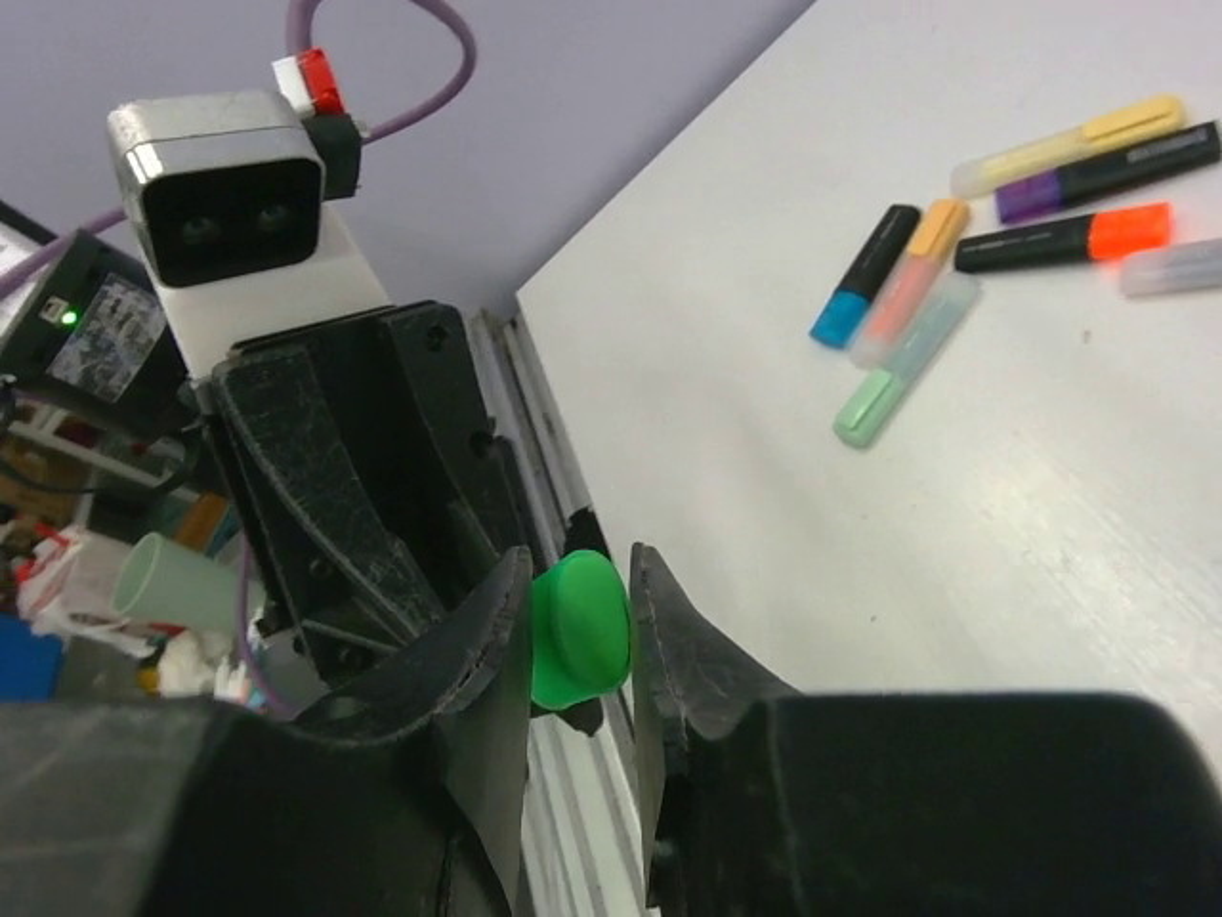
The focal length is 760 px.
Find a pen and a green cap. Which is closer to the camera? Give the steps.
Pen: at (888, 383), depth ≈ 43.0 cm
Green cap: at (579, 600), depth ≈ 13.4 cm
Comparison: 13.4 < 43.0
Closer: green cap
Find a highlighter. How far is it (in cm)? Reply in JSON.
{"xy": [1156, 115], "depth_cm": 38.6}
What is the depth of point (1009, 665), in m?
0.34
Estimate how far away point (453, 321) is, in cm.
22.0
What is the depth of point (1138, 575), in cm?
32.4
